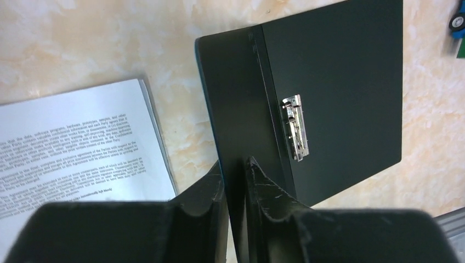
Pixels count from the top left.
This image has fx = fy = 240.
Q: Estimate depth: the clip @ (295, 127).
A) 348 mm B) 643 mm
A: A)
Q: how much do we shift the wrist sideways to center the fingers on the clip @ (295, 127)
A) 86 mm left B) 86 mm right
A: B)
